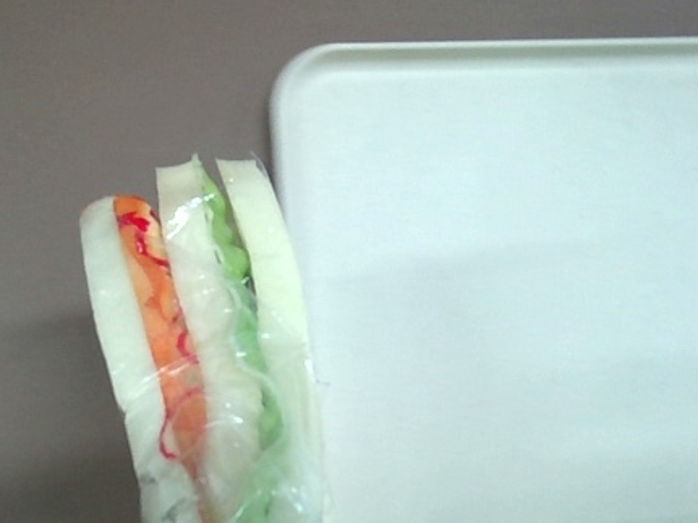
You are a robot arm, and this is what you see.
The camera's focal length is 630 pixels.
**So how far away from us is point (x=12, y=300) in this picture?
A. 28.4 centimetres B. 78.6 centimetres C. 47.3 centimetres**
A. 28.4 centimetres

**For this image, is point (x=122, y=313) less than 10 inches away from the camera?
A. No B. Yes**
B. Yes

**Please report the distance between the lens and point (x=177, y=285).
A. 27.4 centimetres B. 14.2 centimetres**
B. 14.2 centimetres

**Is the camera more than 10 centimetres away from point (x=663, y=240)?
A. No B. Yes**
B. Yes

